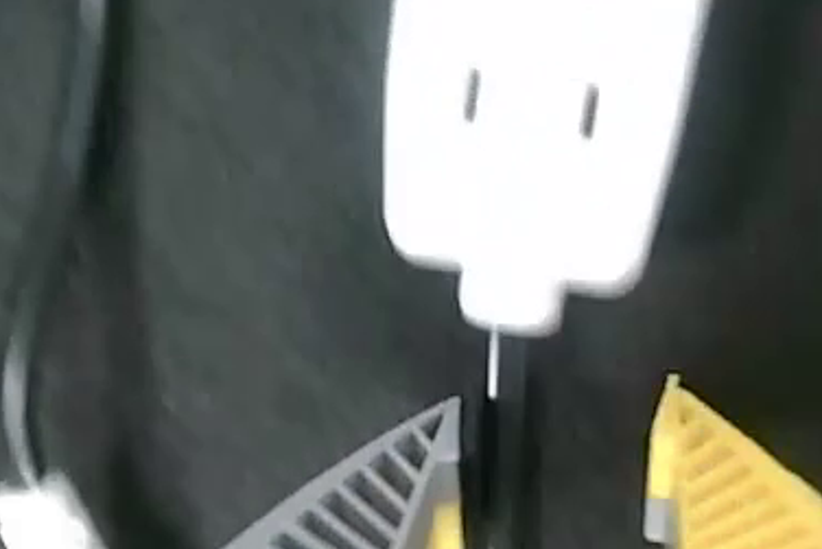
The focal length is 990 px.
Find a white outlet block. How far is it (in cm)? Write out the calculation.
Pixel: (560, 27)
Opposite edges: (390, 30), (694, 69)
Apparent size = √((694 − 390)² + (69 − 30)²) = 306 px
Actual size ≈ 2.9 cm
Depth = focal length × actual size / apparent size = 990 × 2.9 / 306 = 9.4 cm
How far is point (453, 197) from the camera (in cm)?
9.9
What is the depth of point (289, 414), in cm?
12.5
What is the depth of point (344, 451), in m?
0.125
